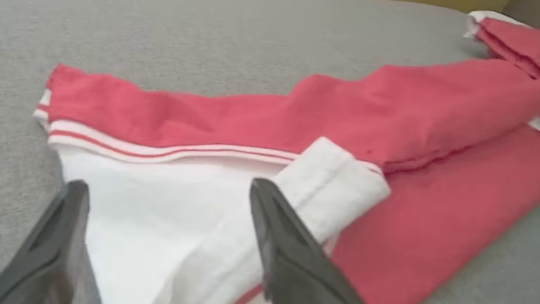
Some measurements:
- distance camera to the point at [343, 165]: 19.8 cm
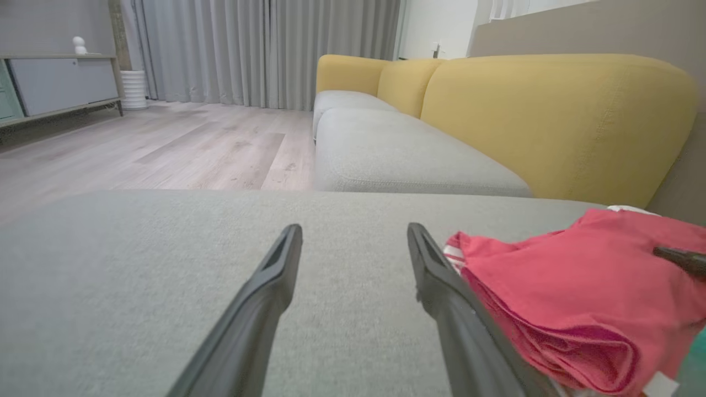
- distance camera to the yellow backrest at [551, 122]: 69.9 cm
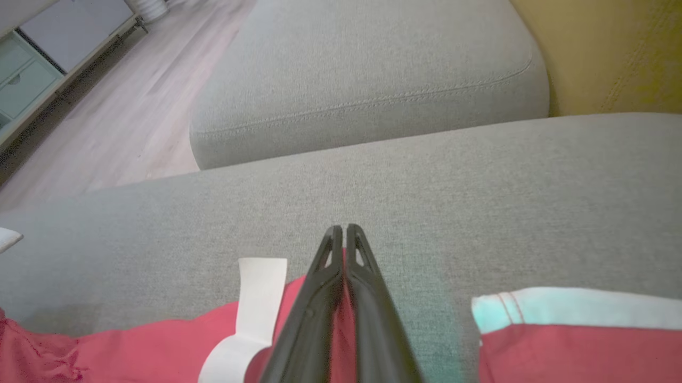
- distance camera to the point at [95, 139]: 131.9 cm
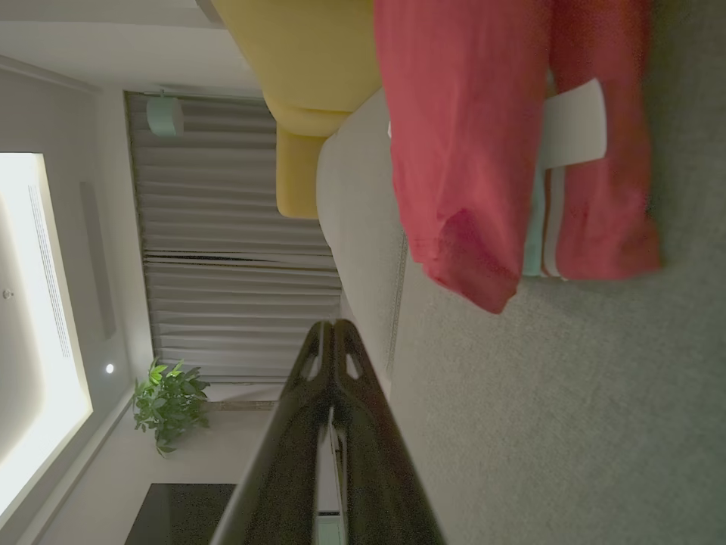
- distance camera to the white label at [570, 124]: 13.9 cm
